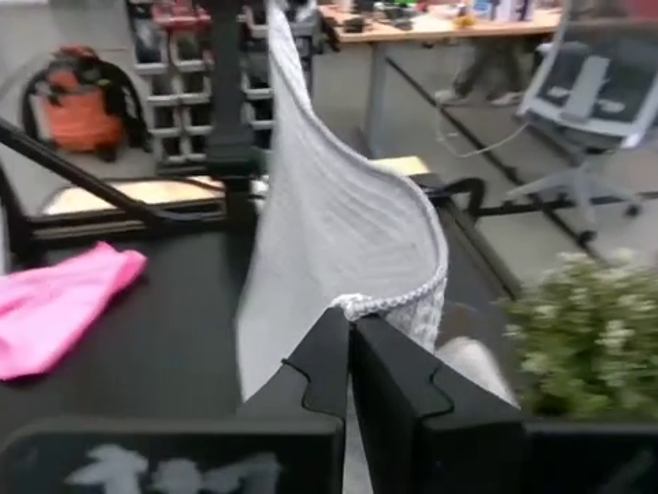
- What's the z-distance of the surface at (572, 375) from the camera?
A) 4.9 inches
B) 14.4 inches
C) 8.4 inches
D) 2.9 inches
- B
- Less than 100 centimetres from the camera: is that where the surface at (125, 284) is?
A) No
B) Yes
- B
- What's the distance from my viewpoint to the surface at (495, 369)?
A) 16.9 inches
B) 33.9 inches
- A
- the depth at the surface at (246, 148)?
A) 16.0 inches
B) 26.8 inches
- B
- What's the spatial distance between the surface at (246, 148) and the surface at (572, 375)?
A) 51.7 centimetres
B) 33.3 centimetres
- A
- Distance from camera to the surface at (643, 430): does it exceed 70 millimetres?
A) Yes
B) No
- B
